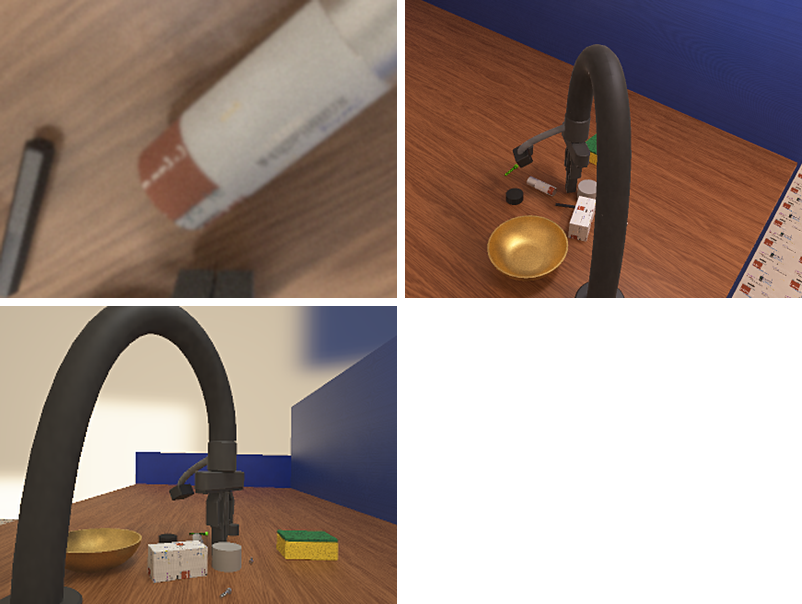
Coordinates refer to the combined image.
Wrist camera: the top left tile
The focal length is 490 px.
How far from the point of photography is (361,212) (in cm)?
11.5

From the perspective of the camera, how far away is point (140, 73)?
0.347ft

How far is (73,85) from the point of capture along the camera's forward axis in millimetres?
110

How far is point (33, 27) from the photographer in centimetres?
10.4

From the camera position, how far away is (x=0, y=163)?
12.4cm

